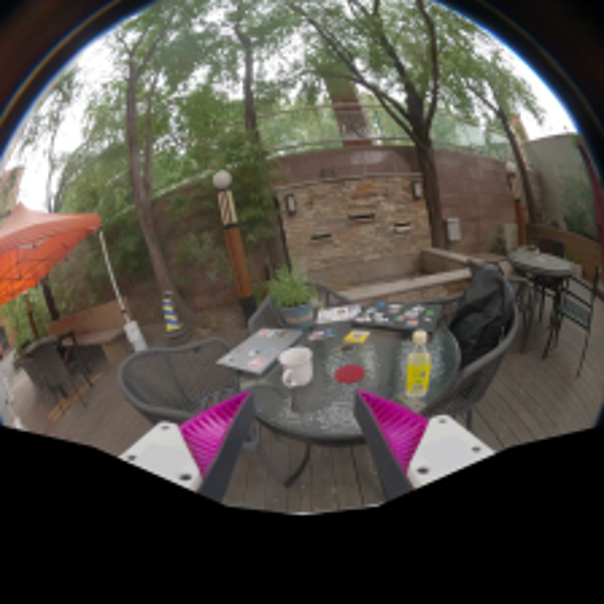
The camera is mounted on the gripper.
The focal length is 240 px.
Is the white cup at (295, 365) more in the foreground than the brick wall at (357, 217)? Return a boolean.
True

